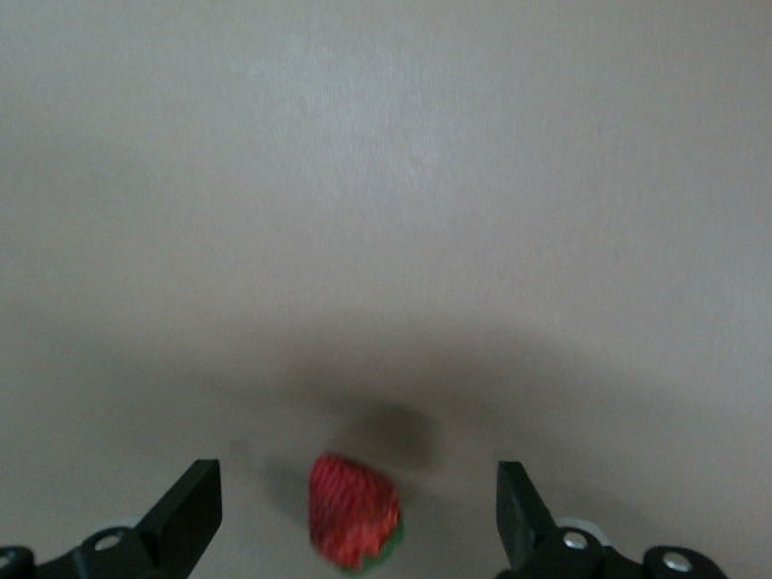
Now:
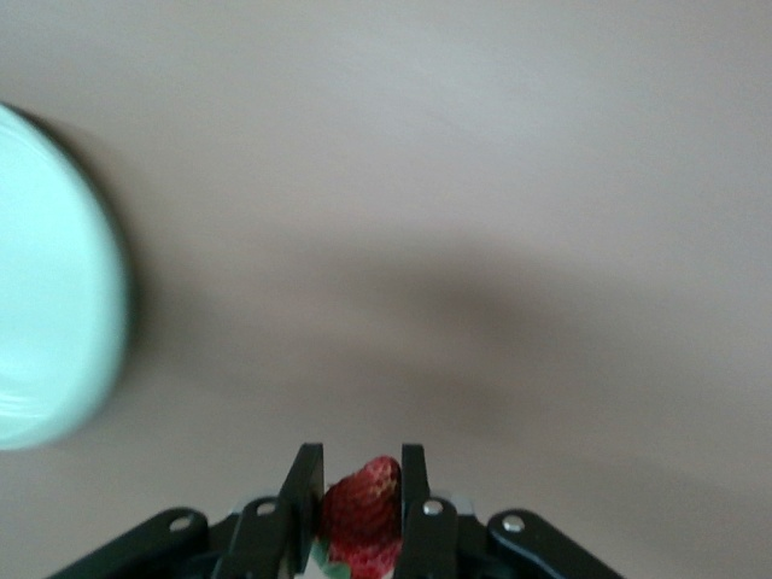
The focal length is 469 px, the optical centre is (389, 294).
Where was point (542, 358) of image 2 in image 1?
[124, 176]
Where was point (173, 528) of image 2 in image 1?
on the gripper
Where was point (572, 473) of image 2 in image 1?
[165, 352]
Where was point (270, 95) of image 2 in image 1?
out of view
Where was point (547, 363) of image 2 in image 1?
[130, 184]
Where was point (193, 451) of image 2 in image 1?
out of view
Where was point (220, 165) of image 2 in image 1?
out of view
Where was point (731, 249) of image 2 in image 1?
[349, 33]
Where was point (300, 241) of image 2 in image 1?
out of view
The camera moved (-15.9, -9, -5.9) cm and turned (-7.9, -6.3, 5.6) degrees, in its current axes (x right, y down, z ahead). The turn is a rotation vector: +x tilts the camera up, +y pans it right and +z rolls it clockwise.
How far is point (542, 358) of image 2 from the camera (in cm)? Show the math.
Same point in image 1: (124, 176)
Lens distortion: small
Without the rotation = (124, 176) rotated by (7.9, 6.3, -5.6) degrees = (166, 137)
Disparity in x = 166 - 542 = -376 px
Pixels from centre = 166 - 389 = -223 px
Depth = (focal length * move right - pixels from centre * move ahead) / disparity = (469 * (-15.9) - (-223) * (-5.9)) / (-376) = (-7457.1 - 1315.7) / (-376) = -8772.8 / (-376) = 23.3 cm
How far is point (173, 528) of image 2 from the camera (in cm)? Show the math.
Same point in image 1: it moves with the camera, so can't triangulate
Depth by eye ~ 10.6 cm
